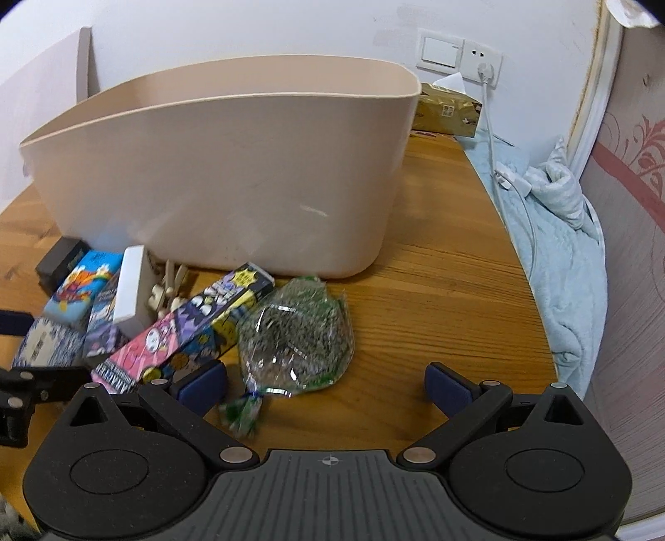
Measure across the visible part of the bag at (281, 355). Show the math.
True size ≈ 4.6 cm
Edge pixels: (254, 309), (303, 391)
Size in pixels = √((303 − 254)² + (391 − 309)²) = 96 px
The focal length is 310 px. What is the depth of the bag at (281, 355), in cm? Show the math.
Depth = focal length × true size ÷ size in pixels = 310 × 4.6 ÷ 96 = 14.9 cm
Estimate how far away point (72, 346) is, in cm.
13.1
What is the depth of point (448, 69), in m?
0.46
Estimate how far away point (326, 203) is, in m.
0.14
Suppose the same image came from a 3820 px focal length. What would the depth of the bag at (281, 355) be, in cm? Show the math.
Depth = focal length × true size ÷ size in pixels = 3820 × 4.6 ÷ 96 = 183.0 cm
